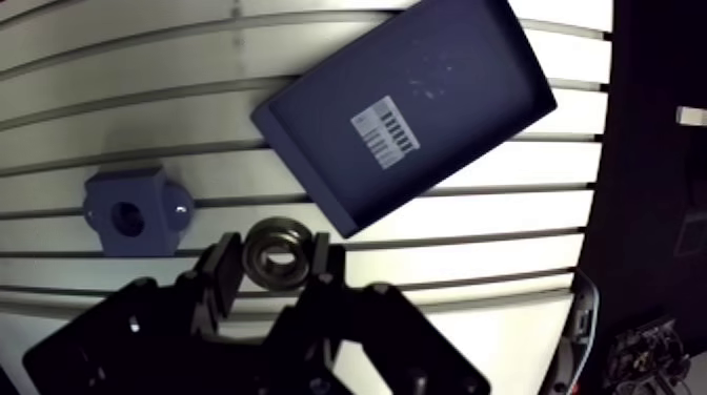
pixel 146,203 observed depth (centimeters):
30.9
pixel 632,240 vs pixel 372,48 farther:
pixel 632,240
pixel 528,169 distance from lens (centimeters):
34.3
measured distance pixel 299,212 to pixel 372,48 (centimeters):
15.1
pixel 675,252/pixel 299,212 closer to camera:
pixel 299,212
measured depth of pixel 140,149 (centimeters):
31.4
